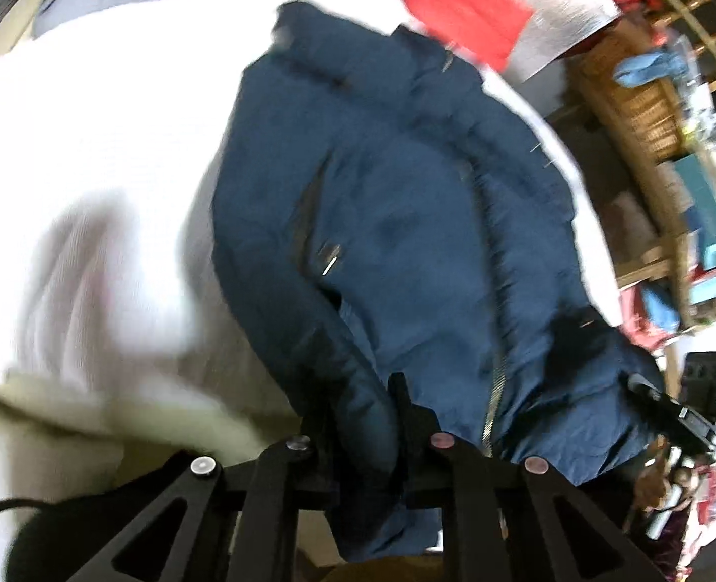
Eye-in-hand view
Give me the depth of the navy blue zip jacket at pixel (405, 219). (Unit: centimeters) Roughly 22.1 cm.
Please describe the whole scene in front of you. A dark blue garment with a zip lies spread out on a white, cloth-like surface, with black gripper parts reaching in from the bottom and another dark device at the right edge. Behind it on the right are cluttered wooden shelves with a wicker basket and assorted items, and something red sits near the top.
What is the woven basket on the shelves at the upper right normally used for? Holding or storing things
Which is nearer to the camera, would you say: pixel (280, 185) or pixel (517, 272)? It's pixel (280, 185).
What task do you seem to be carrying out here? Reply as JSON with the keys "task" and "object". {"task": "handling or folding a garment", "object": "dark blue jacket"}
